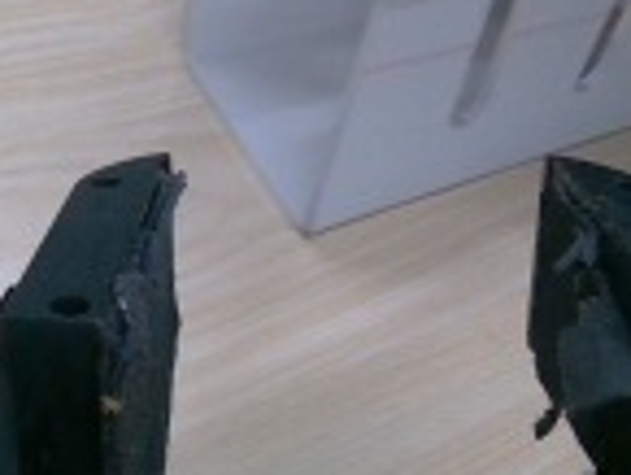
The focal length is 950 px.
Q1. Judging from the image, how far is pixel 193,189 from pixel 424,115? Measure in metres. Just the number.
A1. 0.057

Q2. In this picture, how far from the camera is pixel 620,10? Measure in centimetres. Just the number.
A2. 21.7

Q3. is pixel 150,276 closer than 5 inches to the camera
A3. Yes.

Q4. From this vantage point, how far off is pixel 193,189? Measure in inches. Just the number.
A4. 8.7

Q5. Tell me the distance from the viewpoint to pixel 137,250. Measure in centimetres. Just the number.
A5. 8.6

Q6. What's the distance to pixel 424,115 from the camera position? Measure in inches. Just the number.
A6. 8.0

